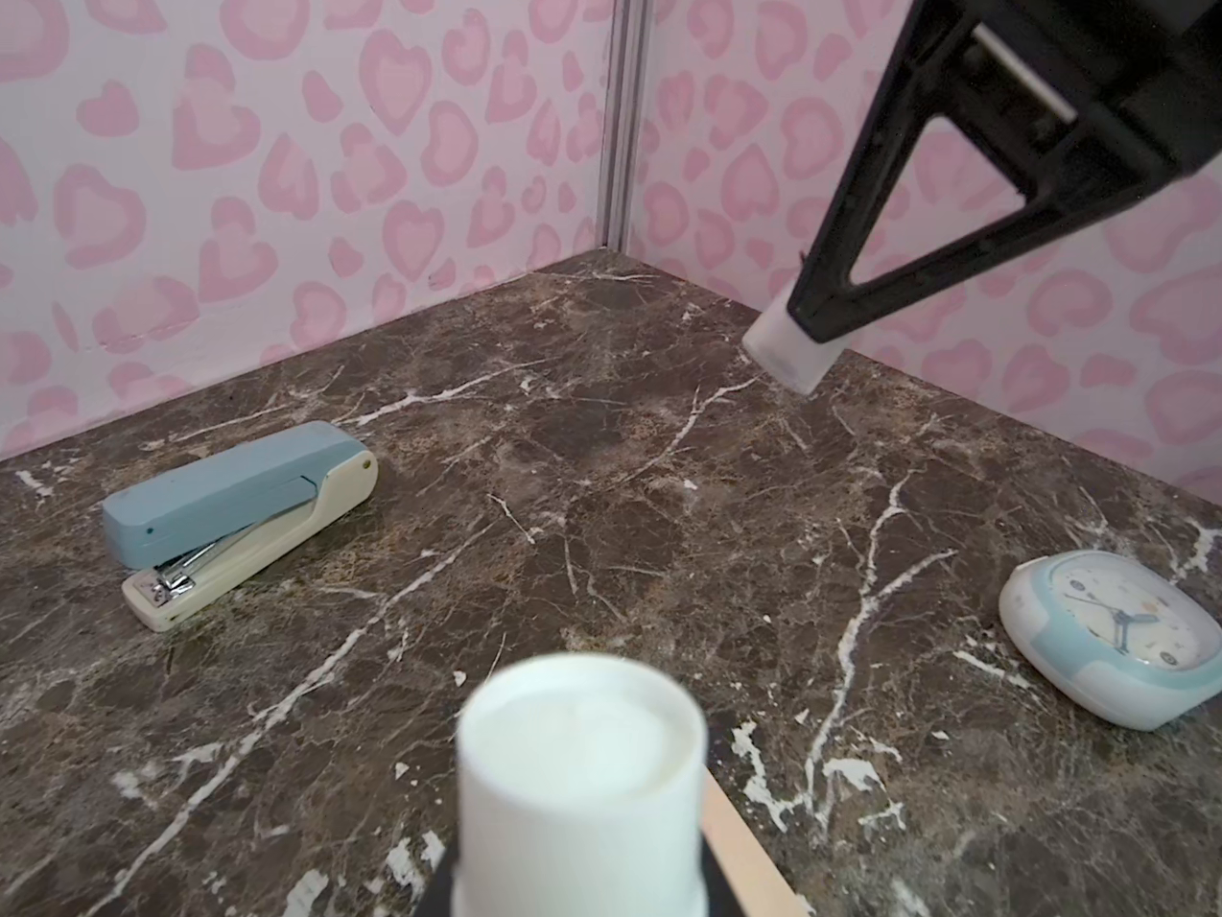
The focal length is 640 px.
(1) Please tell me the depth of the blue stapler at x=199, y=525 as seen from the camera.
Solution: The distance between the lens and the blue stapler at x=199, y=525 is 34.1 cm.
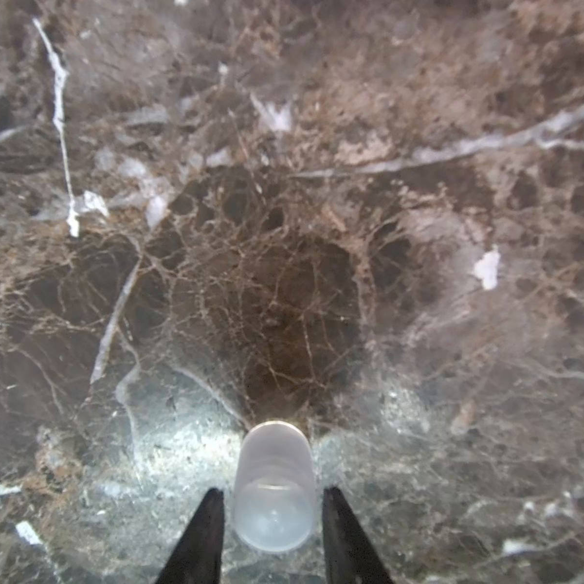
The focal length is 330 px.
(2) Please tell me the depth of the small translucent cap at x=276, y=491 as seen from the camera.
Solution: The distance between the lens and the small translucent cap at x=276, y=491 is 9.1 cm.
